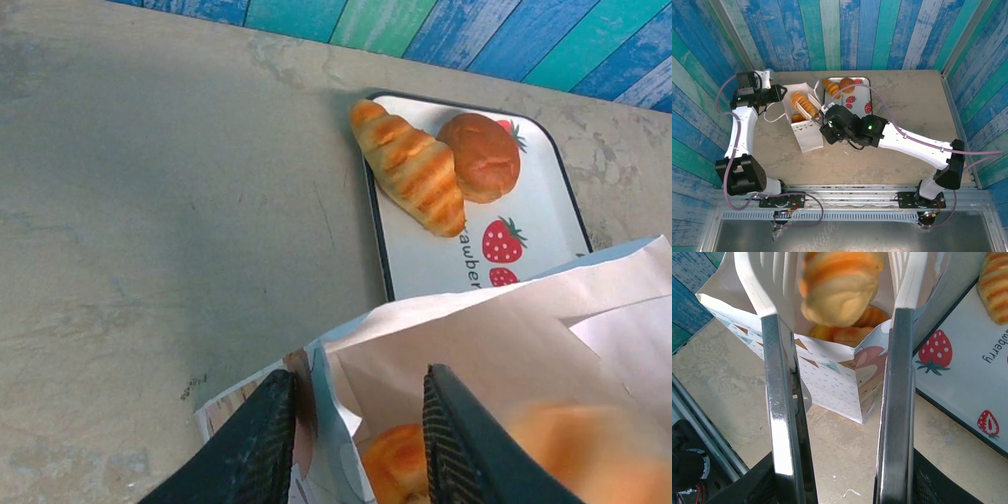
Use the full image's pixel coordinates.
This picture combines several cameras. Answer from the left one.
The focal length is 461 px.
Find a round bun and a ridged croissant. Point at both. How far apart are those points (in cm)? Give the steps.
Round bun: pixel (478, 155), depth ≈ 44.6 cm
Ridged croissant: pixel (408, 165), depth ≈ 39.9 cm
Gap in the image plane ≈ 7.4 cm
Depth gap = 44.6 − 39.9 = 4.7 cm
Total distance = √(gap in the image plane² + depth gap²) = √(7.4² + 4.7²) = 8.8 cm
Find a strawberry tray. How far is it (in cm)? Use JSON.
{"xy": [437, 267], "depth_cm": 43.0}
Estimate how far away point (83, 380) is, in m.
0.29
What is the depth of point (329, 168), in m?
0.43
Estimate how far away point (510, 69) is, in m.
0.61
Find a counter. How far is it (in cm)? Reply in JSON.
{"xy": [132, 207], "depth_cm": 34.1}
